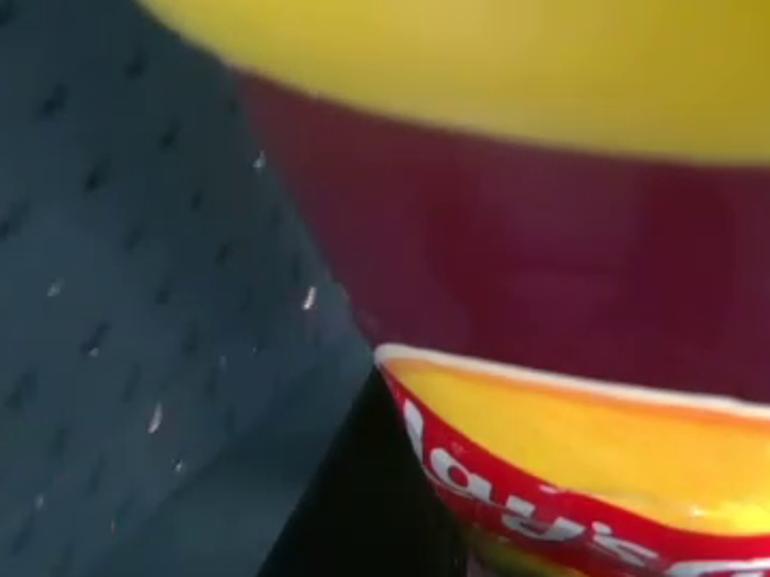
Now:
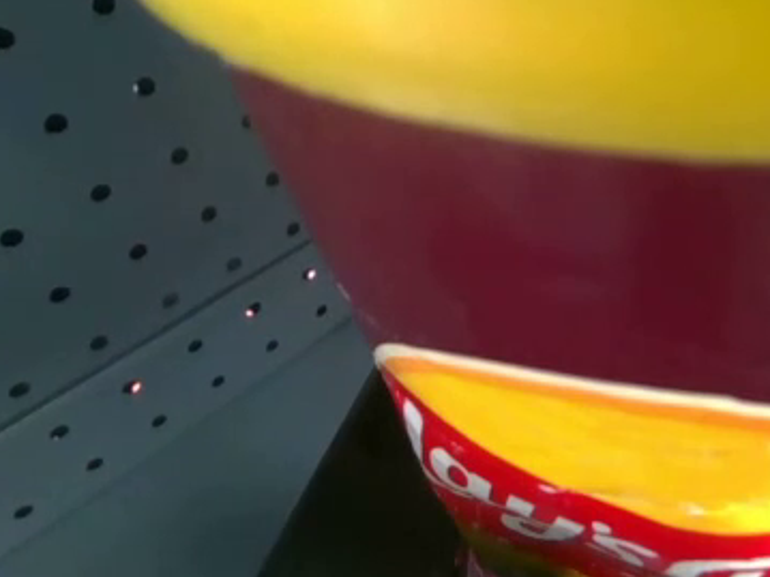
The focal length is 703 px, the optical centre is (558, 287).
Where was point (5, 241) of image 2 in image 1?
out of view
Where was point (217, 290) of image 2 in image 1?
out of view
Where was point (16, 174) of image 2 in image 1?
out of view
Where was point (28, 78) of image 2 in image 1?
out of view
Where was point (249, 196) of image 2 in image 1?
out of view
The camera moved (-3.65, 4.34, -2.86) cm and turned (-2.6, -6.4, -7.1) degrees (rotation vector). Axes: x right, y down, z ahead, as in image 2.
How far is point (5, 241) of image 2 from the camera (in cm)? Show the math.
In image 1: out of view, so can't triangulate
Depth by eye ≈ 19.5 cm
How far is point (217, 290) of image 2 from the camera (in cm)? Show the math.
In image 1: out of view, so can't triangulate
Depth by eye ≈ 25.7 cm
